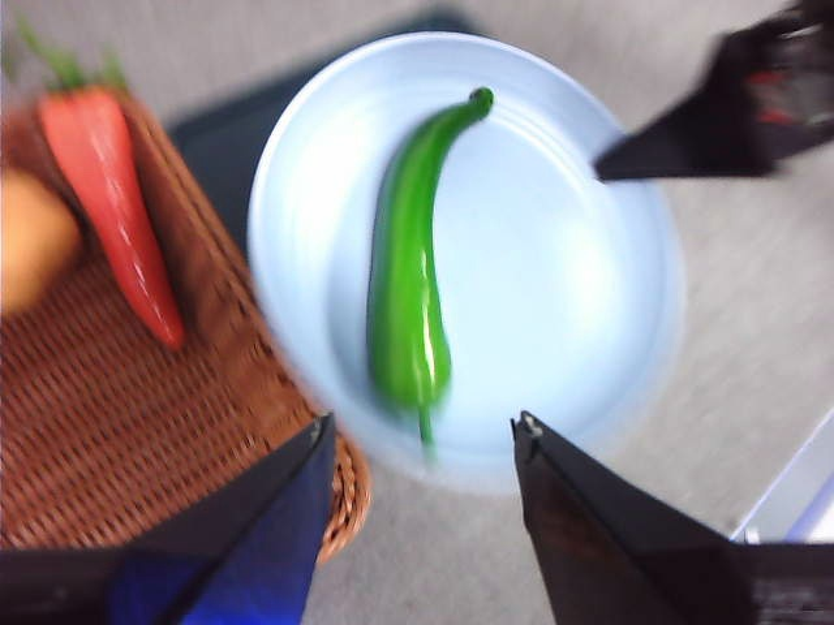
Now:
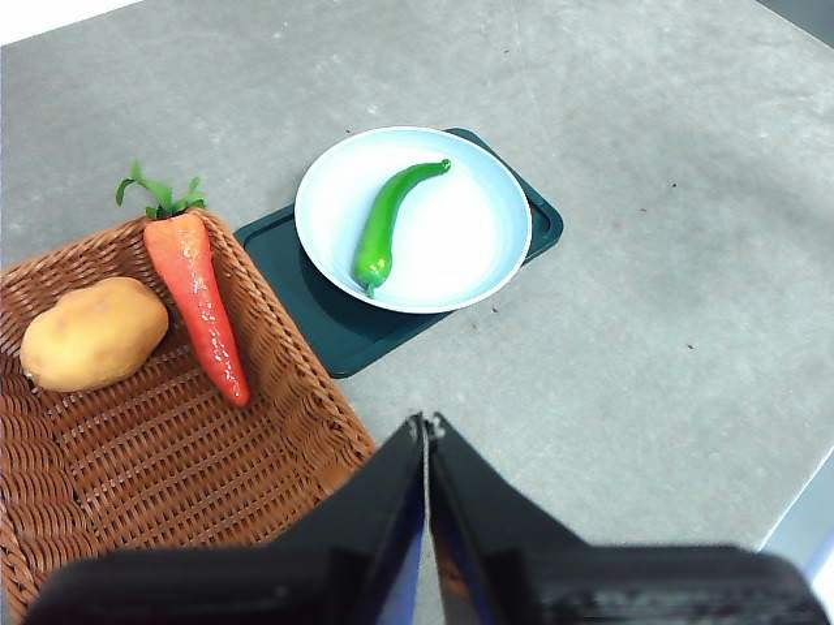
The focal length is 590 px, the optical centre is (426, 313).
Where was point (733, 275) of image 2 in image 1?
[751, 211]
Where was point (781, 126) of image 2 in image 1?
hidden
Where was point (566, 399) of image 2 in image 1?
hidden
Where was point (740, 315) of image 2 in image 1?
[756, 259]
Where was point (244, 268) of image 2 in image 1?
[175, 178]
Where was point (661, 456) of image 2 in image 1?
[657, 417]
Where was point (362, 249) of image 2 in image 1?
hidden
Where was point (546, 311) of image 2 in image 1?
hidden
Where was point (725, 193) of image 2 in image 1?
hidden
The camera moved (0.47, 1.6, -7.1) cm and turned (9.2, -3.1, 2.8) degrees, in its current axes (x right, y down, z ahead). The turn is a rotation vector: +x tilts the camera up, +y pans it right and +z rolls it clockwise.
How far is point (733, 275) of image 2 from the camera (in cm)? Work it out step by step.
Match in image 1: (751, 211)
Lens distortion: small
Without the rotation = (751, 211) rotated by (-9.2, 3.1, -2.8) degrees = (785, 288)
Disparity in x = 785 - 733 = 52 px
Pixels from centre = 785 - 426 = 359 px
Depth = (focal length * move right - pixels from centre * move ahead) / disparity = (590 * 0.47 - 359 * (-7.1)) / 52 = (277.3 - (-2548.9)) / 52 = 2826.2 / 52 = 54.3 cm
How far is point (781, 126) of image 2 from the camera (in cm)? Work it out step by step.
Match in image 1: hidden, so can't triangulate
Depth ~ 66.0 cm
